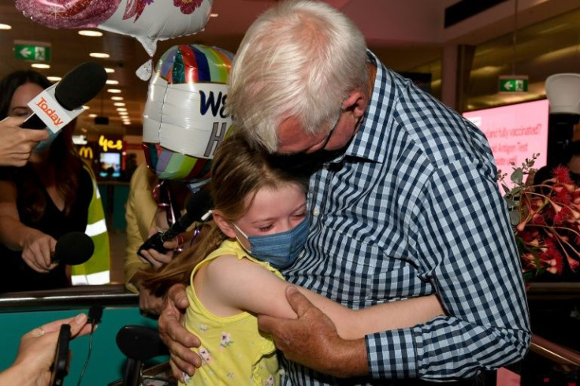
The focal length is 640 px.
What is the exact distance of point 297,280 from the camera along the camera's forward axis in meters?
1.54

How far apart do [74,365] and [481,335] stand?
5.10 feet

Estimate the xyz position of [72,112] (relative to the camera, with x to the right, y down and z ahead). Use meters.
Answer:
(-0.54, -0.20, 1.59)

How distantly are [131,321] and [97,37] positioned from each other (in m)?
8.17

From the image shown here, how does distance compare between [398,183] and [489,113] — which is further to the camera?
[489,113]

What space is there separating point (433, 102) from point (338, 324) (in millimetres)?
512

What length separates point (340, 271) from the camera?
4.62ft

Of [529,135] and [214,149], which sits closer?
[214,149]

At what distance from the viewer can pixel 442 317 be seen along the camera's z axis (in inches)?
50.9

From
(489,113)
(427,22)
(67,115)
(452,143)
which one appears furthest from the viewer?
(427,22)

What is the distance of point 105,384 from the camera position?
229 cm

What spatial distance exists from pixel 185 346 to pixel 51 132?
0.64 meters

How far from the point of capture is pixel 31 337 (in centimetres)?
142

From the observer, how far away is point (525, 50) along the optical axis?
8852mm

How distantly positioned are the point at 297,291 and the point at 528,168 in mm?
1116

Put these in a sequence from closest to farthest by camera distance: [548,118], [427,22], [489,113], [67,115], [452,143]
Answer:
[452,143]
[67,115]
[548,118]
[489,113]
[427,22]

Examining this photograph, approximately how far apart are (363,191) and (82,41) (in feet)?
32.0

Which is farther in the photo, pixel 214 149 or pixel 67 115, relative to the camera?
pixel 214 149

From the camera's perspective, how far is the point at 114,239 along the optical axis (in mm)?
11219

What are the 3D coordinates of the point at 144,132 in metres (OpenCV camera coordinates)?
(-0.44, -0.18, 1.93)

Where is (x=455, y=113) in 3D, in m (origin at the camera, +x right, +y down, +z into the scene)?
(0.36, -0.17, 1.40)

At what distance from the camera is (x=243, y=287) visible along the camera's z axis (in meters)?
1.47

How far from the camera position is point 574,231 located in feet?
6.01
